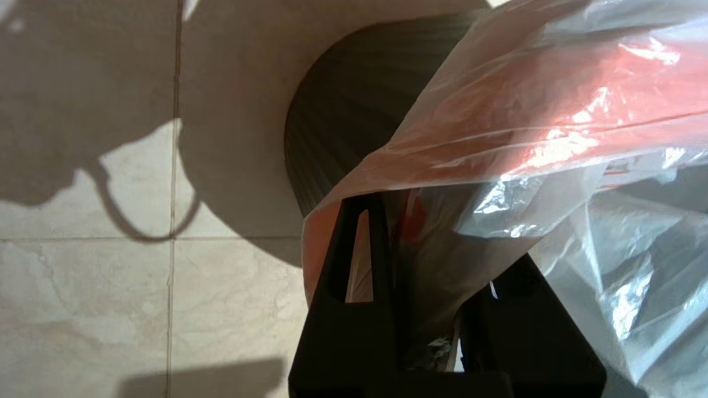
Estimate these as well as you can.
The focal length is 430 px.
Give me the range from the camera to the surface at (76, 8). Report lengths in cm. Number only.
27
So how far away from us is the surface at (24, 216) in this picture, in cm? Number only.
31
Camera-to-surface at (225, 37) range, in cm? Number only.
30
